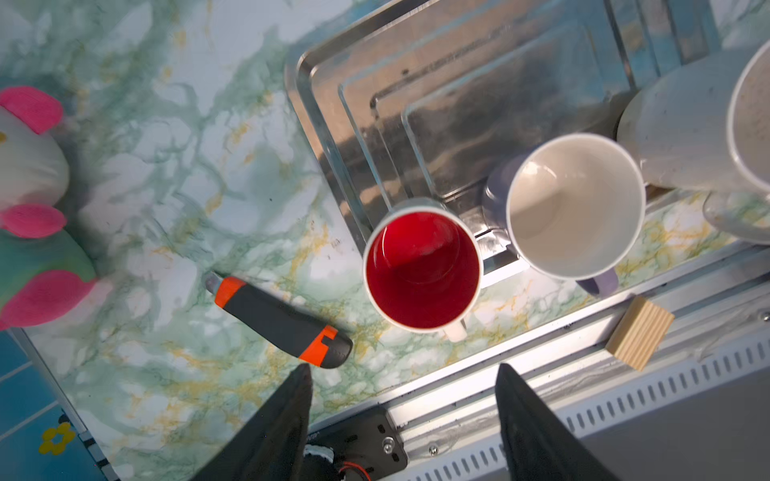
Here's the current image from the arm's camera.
Give me the range from the camera to the orange-and-black knife at 284,323. Measure in cm. Round it. Spell it out.
Twenty-seven centimetres.
Which has the lower depth value, the cream cup at 683,137 or the lavender cup at 575,206?
The cream cup.
For this image, determine the depth of the red-inside cup at 423,271. Measure in cm. Round it. Spell it out.
Twenty-seven centimetres.
